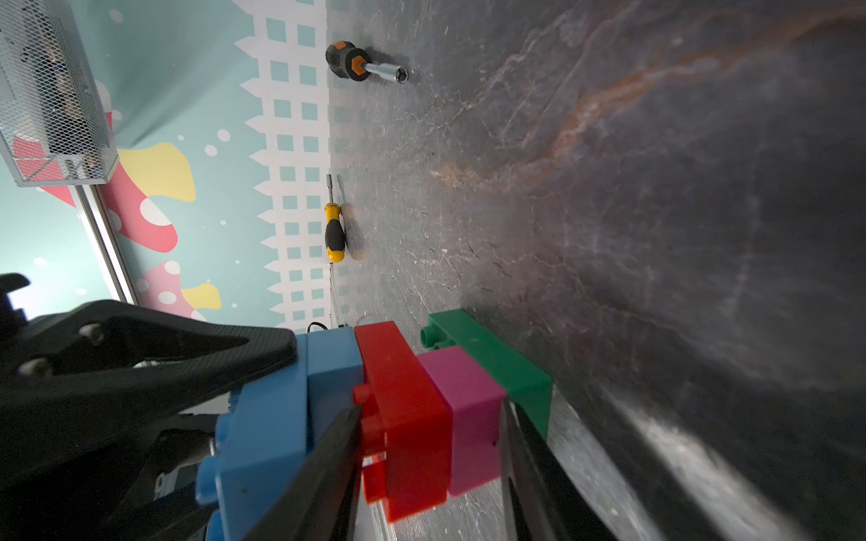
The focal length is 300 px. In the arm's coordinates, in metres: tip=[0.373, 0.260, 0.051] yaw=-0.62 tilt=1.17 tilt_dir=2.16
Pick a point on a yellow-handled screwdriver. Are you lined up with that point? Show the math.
Yellow-handled screwdriver: pixel (335, 237)
Going straight down, the gripper lands at: (428, 434)
Offset right in the picture ≈ -0.442 m
Offset up in the picture ≈ 0.032 m
Picture right, in the arm's axes = (cos(yaw), sin(yaw)) = (cos(-0.62), sin(-0.62)) = (0.814, -0.581)
Picture up, in the arm's axes = (-sin(yaw), cos(yaw)) = (0.581, 0.814)
Move = offset right × picture right + offset up × picture up = -0.442 × (0.814, -0.581) + 0.032 × (0.581, 0.814) = (-0.341, 0.283) m
Goal = tip + move = (0.373, 0.260) + (-0.341, 0.283) = (0.032, 0.543) m
Length of the move = √((-0.341)² + 0.283²) = 0.443 m
Lined up (within 0.02 m)? 0.443 ≥ 0.02, so no
